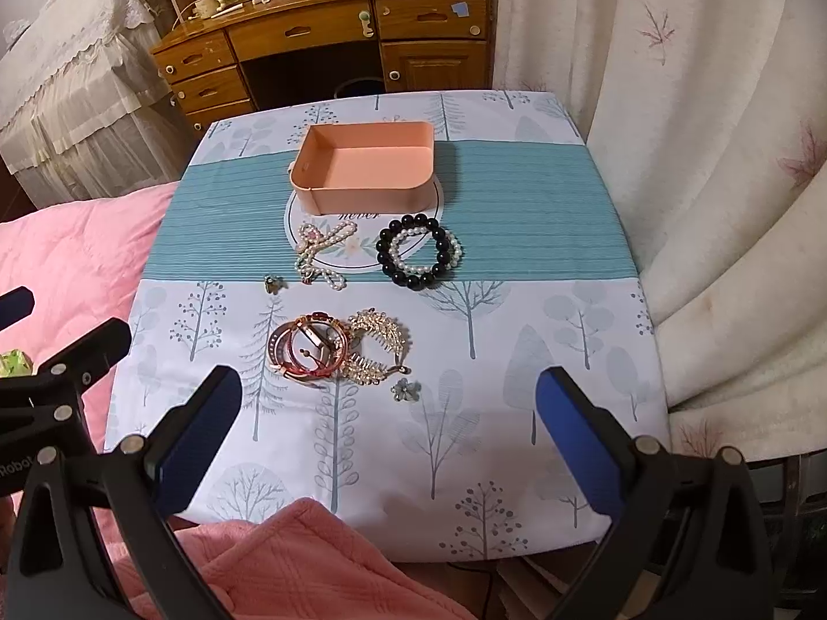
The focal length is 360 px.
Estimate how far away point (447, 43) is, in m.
0.93
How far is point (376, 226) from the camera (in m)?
0.42
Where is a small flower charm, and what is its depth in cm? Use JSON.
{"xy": [405, 391], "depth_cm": 32.0}
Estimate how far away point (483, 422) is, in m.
0.29
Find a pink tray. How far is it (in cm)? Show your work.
Position in the image: (350, 168)
Edge pixels: (290, 169), (433, 167)
Span in the image = √((433 - 290)² + (169 - 167)²) = 143 px
True span ≈ 18.8 cm
Distance = focal length · true span / span in the image = 360 · 18.8 / 143 = 47.3 cm
